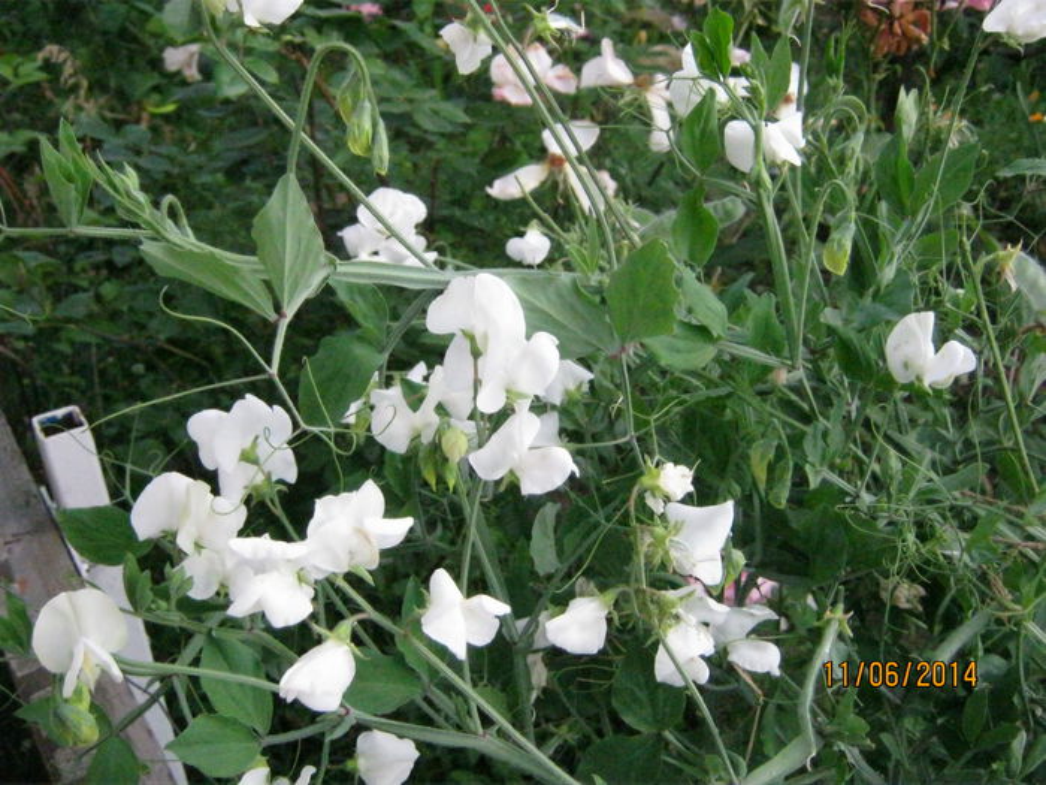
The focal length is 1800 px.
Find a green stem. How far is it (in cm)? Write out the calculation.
Pixel: (1001, 371)
Endpoints: (963, 242), (1034, 494)
Apparent size = sqrt((1034 - 963)^2 + (494 - 242)^2) = 262 px
True size: about 10.4 cm
Depth = focal length * true size / apparent size = 1800 * 10.4 / 262 = 71.5 cm
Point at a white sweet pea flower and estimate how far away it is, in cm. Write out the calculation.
Pixel: (493, 344)
Endpoints: (457, 278), (514, 392)
Apparent size = sqrt((514 - 457)^2 + (392 - 278)^2) = 127 px
True size: about 4.2 cm
Depth = focal length * true size / apparent size = 1800 * 4.2 / 127 = 59.5 cm
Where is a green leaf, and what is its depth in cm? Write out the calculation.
Pixel: (290, 245)
Endpoints: (281, 177), (299, 307)
Apparent size = sqrt((299 - 281)^2 + (307 - 177)^2) = 131 px
True size: about 4.3 cm
Depth = focal length * true size / apparent size = 1800 * 4.3 / 131 = 59.1 cm
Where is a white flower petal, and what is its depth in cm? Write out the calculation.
Pixel: (700, 539)
Endpoints: (700, 507), (700, 579)
Apparent size = 579 - 507 = 72 px
True size: about 2.5 cm
Depth = focal length * true size / apparent size = 1800 * 2.5 / 72 = 62.5 cm
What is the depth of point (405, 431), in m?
0.66
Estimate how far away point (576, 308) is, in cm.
63.1
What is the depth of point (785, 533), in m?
0.73
